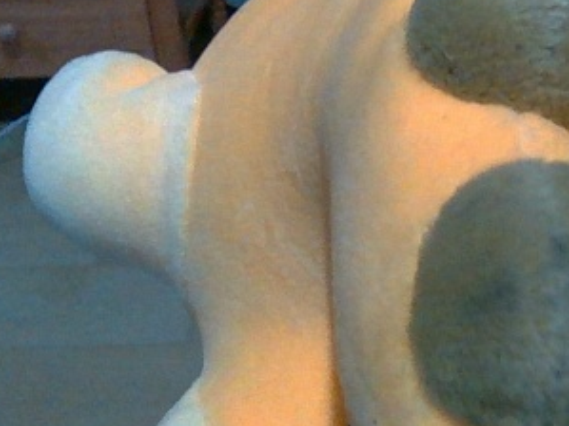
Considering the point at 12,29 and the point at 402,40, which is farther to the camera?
the point at 12,29

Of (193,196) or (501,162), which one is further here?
(193,196)

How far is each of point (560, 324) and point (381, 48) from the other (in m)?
0.034

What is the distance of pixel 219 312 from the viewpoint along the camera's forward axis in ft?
0.423

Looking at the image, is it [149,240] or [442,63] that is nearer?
[442,63]

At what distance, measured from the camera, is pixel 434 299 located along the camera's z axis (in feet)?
0.206

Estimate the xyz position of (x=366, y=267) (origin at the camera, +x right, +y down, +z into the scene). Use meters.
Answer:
(0.008, 0.005, 0.069)

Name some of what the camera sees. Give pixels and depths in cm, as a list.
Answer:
- orange-yellow plush animal (440, 244): 6.4 cm

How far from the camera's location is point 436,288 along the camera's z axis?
0.063 m

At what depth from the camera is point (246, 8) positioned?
0.140 metres

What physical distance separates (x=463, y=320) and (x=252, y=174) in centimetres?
6.5

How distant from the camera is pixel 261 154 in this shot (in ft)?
0.389

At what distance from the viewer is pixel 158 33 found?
1.145 meters

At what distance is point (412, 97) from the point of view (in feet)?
0.230

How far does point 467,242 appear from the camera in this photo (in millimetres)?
62

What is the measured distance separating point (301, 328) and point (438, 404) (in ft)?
0.182

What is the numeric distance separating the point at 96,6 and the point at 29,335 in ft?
1.612

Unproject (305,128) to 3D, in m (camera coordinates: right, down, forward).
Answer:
(0.003, -0.012, 0.107)
